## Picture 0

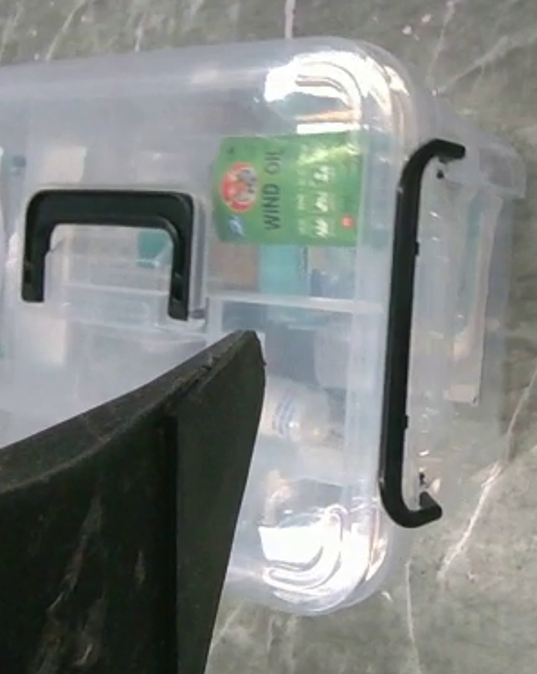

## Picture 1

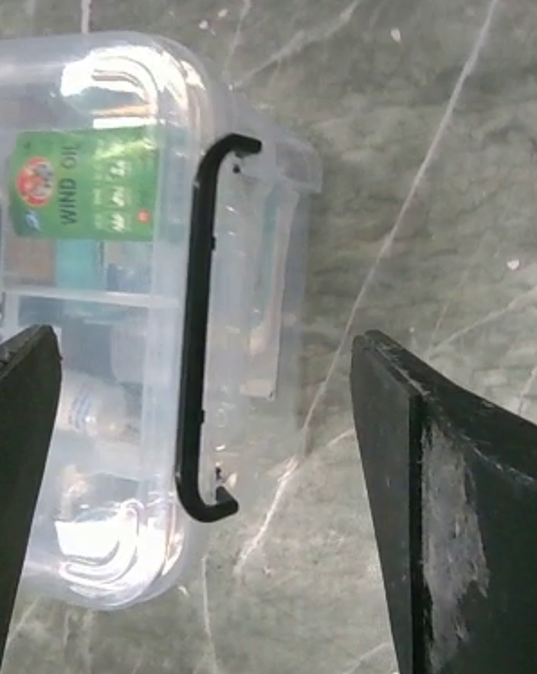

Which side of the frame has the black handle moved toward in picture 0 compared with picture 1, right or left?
right

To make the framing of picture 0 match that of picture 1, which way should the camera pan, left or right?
right

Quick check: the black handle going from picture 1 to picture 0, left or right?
right

